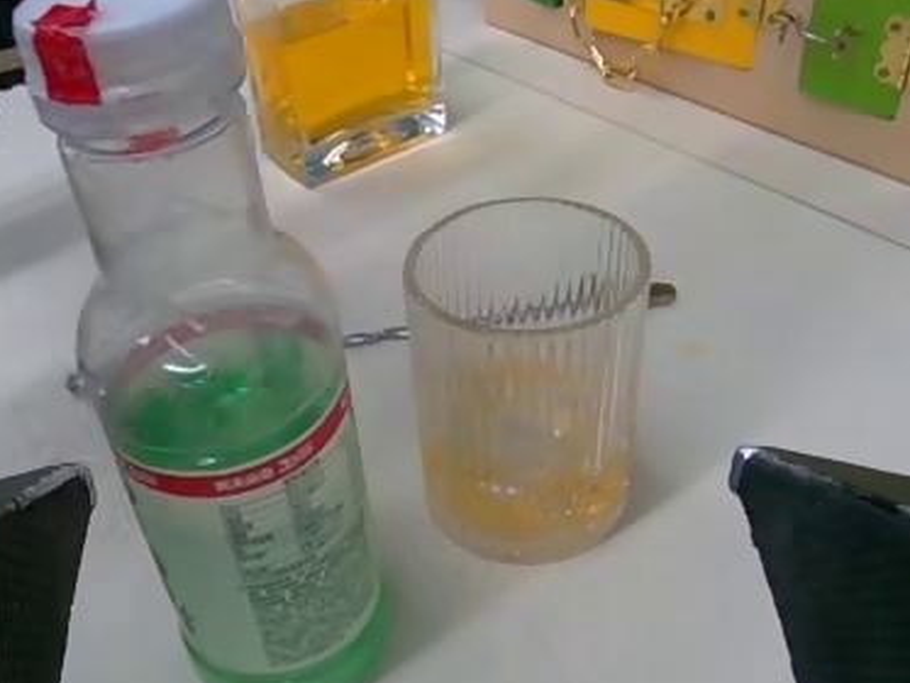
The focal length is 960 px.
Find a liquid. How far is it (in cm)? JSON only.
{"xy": [342, 62], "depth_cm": 47.1}
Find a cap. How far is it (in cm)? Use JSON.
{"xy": [132, 47], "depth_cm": 15.6}
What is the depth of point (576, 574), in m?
0.301
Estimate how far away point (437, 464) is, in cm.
29.9
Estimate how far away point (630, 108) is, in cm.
50.7
